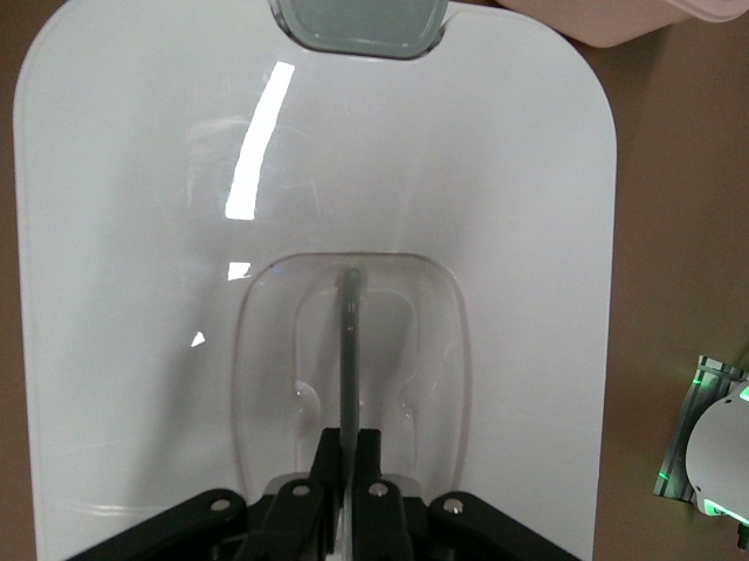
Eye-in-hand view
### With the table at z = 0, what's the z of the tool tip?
About 266 mm.

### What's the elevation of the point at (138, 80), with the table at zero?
About 225 mm.

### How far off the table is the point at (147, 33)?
About 227 mm.

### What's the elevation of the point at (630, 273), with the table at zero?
About 0 mm.

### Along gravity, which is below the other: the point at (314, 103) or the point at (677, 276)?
The point at (677, 276).

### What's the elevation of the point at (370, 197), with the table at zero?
About 229 mm.

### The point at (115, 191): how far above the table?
About 222 mm.

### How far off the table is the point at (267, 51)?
About 228 mm.

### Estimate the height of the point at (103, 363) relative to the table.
About 225 mm.

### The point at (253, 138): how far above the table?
About 224 mm.

